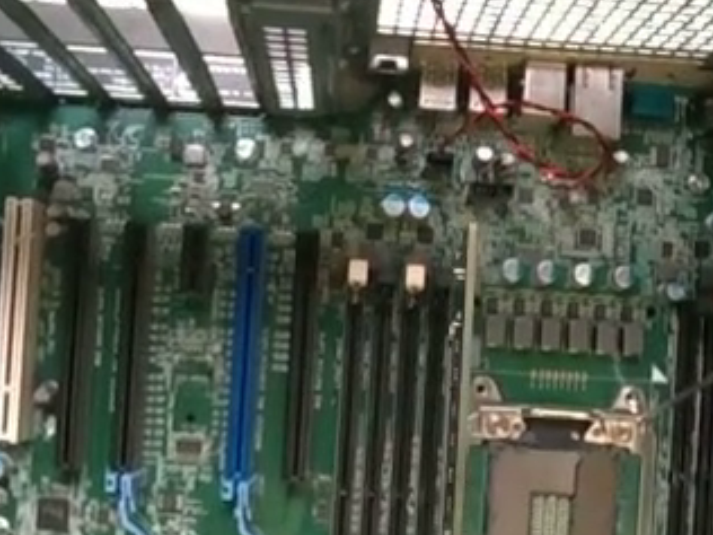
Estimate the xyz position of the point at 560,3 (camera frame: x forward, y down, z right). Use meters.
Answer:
(0.262, -0.076, 0.059)

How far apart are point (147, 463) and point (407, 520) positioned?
9.8 centimetres

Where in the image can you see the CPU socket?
(547, 515)

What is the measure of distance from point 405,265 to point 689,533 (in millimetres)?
147

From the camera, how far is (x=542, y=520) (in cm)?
32.4

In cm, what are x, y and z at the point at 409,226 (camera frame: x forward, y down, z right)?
(33.3, -1.5, 2.0)

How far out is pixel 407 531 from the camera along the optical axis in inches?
12.66

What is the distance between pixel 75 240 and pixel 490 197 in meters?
0.152

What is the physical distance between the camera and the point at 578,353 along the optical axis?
1.081ft

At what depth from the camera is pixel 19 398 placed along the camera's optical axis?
12.18 inches

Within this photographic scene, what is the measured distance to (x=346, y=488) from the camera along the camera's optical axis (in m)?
0.322

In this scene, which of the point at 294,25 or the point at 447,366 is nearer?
the point at 294,25

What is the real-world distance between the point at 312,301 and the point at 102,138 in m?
0.098

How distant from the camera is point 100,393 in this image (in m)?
0.324

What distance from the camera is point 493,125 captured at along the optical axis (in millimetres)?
336

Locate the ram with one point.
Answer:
(463, 457)

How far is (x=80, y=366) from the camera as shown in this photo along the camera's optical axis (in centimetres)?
31.8

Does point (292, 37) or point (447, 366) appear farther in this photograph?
point (447, 366)
